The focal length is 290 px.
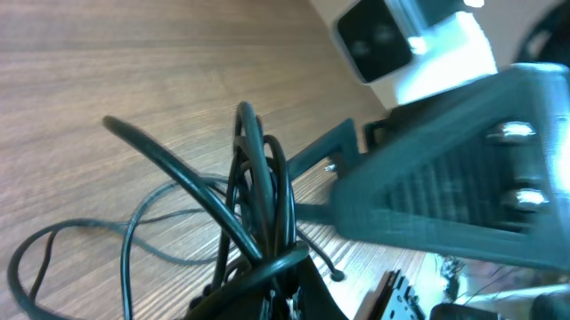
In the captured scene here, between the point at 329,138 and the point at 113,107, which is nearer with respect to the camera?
the point at 329,138

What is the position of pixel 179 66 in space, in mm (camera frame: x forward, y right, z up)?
(411, -152, 136)

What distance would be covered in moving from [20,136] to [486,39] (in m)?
0.79

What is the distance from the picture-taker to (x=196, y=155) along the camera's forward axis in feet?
1.20

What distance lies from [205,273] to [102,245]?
10.3cm

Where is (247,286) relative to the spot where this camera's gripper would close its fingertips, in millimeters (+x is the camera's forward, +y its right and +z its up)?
(-30, -8, 5)

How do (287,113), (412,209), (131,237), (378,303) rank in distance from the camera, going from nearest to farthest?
(412,209), (131,237), (378,303), (287,113)

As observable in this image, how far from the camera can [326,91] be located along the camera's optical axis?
633 millimetres

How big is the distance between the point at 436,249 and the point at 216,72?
1.411ft

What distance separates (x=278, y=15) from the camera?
649mm

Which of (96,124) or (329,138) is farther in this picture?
(96,124)

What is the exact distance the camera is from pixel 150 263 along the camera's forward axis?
0.920 feet

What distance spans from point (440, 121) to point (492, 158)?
0.02 metres

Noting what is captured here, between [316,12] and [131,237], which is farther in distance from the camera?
[316,12]

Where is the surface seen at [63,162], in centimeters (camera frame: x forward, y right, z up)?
(27.3, -21.2, -0.1)

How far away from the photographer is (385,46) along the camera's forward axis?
0.15m

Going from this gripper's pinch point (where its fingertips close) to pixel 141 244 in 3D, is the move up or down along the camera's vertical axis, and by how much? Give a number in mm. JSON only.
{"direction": "down", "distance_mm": 49}

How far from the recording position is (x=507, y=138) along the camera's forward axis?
8.9 cm

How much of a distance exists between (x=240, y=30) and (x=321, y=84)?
0.676 ft

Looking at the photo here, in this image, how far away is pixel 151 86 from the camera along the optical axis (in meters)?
0.37

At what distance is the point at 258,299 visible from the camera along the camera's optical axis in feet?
0.20

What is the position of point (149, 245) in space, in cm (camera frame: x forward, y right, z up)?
(28.6, -13.6, -8.5)

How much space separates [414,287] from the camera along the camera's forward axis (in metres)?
0.52

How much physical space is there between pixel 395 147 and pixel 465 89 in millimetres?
30

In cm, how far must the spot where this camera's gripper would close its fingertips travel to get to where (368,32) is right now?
12.6

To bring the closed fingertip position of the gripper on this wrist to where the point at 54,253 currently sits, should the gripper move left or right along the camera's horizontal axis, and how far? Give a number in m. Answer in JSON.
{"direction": "left", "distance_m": 0.193}

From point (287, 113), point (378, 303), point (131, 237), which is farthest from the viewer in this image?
point (287, 113)
